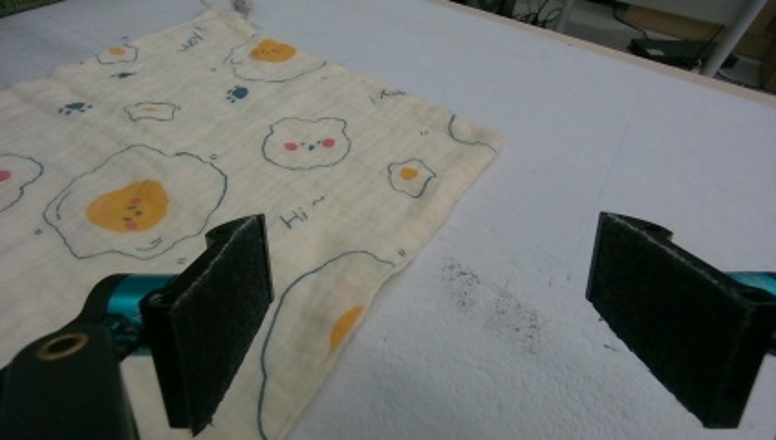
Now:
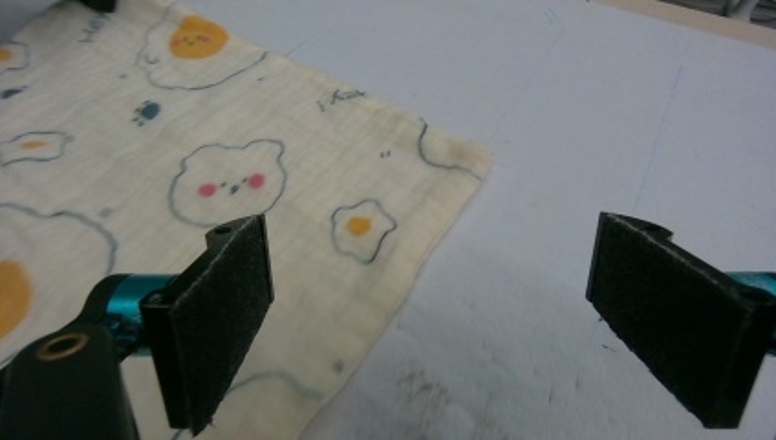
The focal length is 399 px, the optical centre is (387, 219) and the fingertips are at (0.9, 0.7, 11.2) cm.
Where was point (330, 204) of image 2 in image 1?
[385, 160]
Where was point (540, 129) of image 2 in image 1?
[538, 124]
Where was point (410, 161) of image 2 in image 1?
[442, 138]
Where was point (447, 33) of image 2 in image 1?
[464, 58]
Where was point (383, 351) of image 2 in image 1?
[431, 251]
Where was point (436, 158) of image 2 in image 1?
[462, 137]
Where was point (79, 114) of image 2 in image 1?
[183, 92]
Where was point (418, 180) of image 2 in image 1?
[449, 150]
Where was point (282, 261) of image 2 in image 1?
[354, 192]
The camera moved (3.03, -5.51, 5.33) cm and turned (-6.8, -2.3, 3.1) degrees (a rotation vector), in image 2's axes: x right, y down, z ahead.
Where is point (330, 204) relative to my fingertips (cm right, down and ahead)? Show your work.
Match in image 1: (385, 160)
Lens distortion: small
Corrected for the turn = (385, 160) rotated by (6.8, 2.3, -3.1) degrees = (397, 110)
Disparity in y = 110 − 204 = -94 px
Pixels from centre = 110 − 219 = -109 px
Depth = (focal length × move down − pixels from centre × move ahead) ÷ disparity = (399 × (-5.51) − (-109) × 5.33) ÷ (-94) = (-2198.49 − (-580.97)) ÷ (-94) = -1617.52 ÷ (-94) = 17.2 cm
Right of the camera = (x − centre x) × depth ÷ focal length = (330 − 387) × 17.2 ÷ 399 = -2.5 cm
Down from the camera = (y − centre y) × depth ÷ focal length = (204 − 219) × 17.2 ÷ 399 = -0.6 cm
Offset = (right, down, depth) − fingertips = (-2.5, -0.6, 17.2) − (0.9, 0.7, 11.2) = (-3.4, -1.3, 6.0) cm
Would closing now pinch that exact spot? no
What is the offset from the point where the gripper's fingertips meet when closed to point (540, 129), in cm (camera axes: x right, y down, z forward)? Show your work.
Match in image 1: (538, 124)
Lens distortion: small
Corrected for the turn = (538, 124) rotated by (6.8, 2.3, -3.1) degrees = (556, 61)
Disparity in y = 61 − 129 = -68 px
Pixels from centre = 61 − 219 = -158 px
Depth = (focal length × move down − pixels from centre × move ahead) ÷ disparity = (399 × (-5.51) − (-158) × 5.33) ÷ (-68) = (-2198.49 − (-842.14)) ÷ (-68) = -1356.35 ÷ (-68) = 19.9 cm
Right of the camera = (x − centre x) × depth ÷ focal length = (540 − 387) × 19.9 ÷ 399 = 7.6 cm
Down from the camera = (y − centre y) × depth ÷ focal length = (129 − 219) × 19.9 ÷ 399 = -4.5 cm
Offset = (right, down, depth) − fingertips = (7.6, -4.5, 19.9) − (0.9, 0.7, 11.2) = (6.7, -5.2, 8.7) cm
Would closing now pinch that exact spot? no
